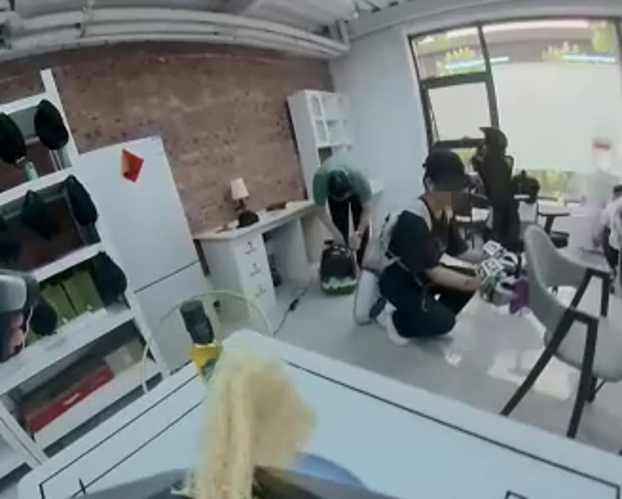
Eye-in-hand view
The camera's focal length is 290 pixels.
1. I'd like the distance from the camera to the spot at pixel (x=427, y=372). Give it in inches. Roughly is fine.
60 inches.
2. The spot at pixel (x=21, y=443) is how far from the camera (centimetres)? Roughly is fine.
82 centimetres.
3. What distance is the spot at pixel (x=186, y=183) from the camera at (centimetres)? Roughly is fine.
247 centimetres.
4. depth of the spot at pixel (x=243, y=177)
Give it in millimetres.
2984 millimetres.
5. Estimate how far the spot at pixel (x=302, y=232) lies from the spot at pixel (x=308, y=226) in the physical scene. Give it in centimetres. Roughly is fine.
10 centimetres.
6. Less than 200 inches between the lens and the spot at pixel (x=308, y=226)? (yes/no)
Yes.
